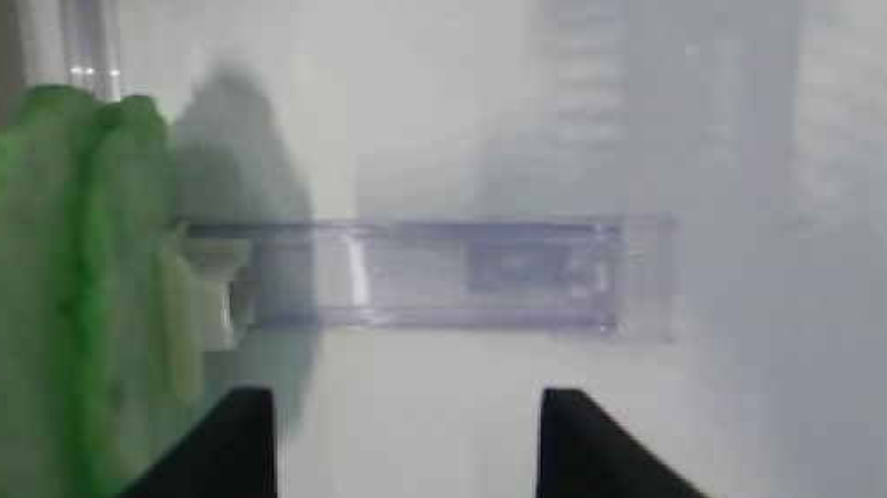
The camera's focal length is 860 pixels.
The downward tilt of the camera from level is 78 deg.
